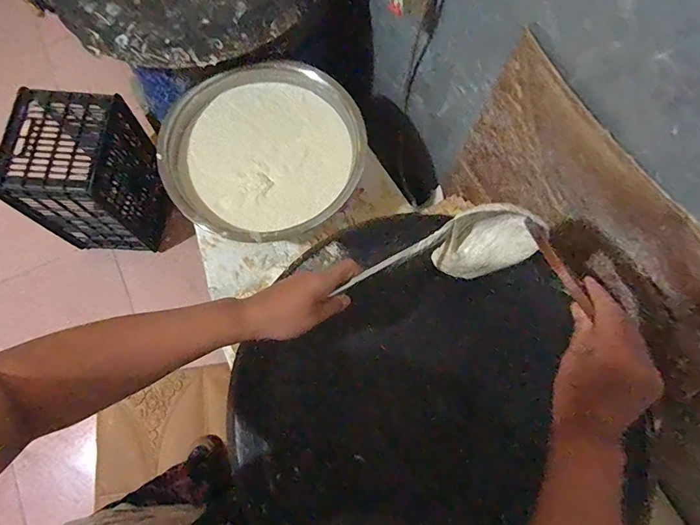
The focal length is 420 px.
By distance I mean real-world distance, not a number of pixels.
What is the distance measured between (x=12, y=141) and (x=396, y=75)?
1009 mm

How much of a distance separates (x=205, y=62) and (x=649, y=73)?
0.75 metres

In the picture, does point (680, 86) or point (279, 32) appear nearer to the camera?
point (680, 86)

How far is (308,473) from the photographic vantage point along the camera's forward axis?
0.57 metres

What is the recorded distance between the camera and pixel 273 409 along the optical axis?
576 mm

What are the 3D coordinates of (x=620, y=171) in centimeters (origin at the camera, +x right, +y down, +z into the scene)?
(35.0, -11.8, 57.6)

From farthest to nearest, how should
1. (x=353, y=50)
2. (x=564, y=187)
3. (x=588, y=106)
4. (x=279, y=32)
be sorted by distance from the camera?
(x=353, y=50), (x=279, y=32), (x=564, y=187), (x=588, y=106)

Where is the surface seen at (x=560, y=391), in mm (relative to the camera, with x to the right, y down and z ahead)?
(201, 125, 421)

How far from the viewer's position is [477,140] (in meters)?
0.86

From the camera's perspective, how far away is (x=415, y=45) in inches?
35.82

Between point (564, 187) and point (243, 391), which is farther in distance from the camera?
point (564, 187)

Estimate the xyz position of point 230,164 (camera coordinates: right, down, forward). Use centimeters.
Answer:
(-25.3, -20.5, 86.2)

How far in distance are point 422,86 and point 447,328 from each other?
2.014ft

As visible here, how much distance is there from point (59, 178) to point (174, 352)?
919 mm

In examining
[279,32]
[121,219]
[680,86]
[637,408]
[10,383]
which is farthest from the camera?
[121,219]

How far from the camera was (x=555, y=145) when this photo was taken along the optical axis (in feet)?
2.21

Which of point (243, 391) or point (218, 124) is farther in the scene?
point (218, 124)

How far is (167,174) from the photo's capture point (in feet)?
2.72

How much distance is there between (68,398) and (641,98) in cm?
68.9

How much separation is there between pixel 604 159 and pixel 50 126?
4.174 ft

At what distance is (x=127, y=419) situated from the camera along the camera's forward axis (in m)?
1.24

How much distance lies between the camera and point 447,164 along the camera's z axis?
3.298 ft

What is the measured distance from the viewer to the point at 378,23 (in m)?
1.02
